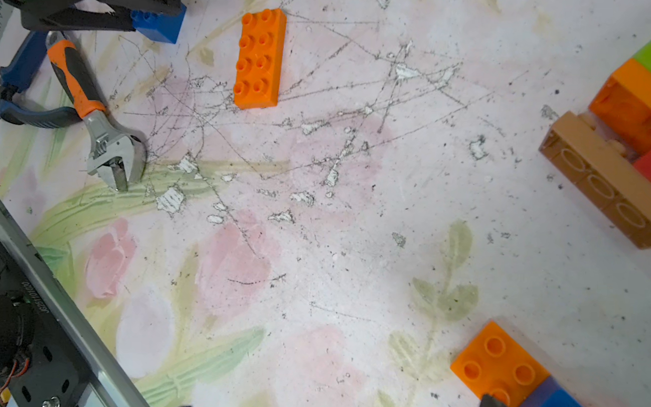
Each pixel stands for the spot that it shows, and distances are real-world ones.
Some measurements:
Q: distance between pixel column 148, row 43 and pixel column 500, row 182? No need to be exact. 31 centimetres
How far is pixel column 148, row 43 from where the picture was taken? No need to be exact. 31 centimetres
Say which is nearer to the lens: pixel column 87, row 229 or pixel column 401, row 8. pixel column 401, row 8
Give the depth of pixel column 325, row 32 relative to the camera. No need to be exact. 24 centimetres
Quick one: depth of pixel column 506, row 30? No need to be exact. 19 centimetres
